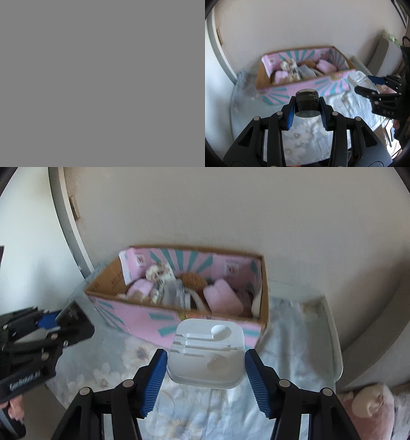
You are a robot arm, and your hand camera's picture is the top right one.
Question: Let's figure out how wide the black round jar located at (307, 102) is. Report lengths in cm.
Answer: 3.3 centimetres

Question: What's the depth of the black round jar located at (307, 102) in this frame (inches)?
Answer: 3.9 inches

